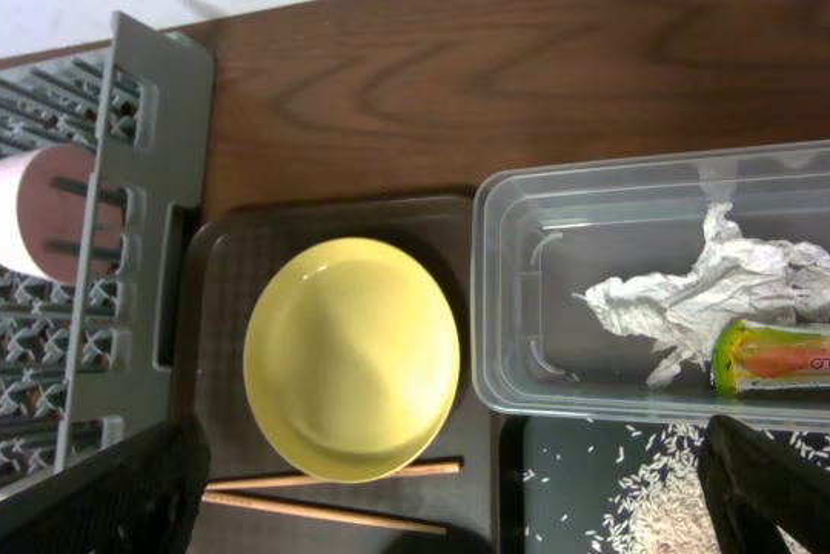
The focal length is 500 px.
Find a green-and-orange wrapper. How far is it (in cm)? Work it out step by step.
Pixel: (770, 356)
Endpoints: (828, 325), (828, 387)
Size in the image = 387 - 325 = 62 px
Real size ≈ 3.5 cm
Distance from the camera = focal length · real size / size in the image = 500 · 3.5 / 62 = 28.2 cm
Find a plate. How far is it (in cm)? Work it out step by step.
Pixel: (351, 345)
Endpoints: (351, 239), (351, 482)
Size in the image = 482 - 239 = 243 px
Real size ≈ 18.6 cm
Distance from the camera = focal length · real size / size in the image = 500 · 18.6 / 243 = 38.3 cm
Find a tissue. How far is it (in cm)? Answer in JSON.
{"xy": [767, 282], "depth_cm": 29.6}
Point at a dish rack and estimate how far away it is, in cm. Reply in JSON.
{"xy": [146, 110], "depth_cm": 43.2}
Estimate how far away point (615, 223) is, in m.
0.353
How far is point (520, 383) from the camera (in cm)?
30.0
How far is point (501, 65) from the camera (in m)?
0.402
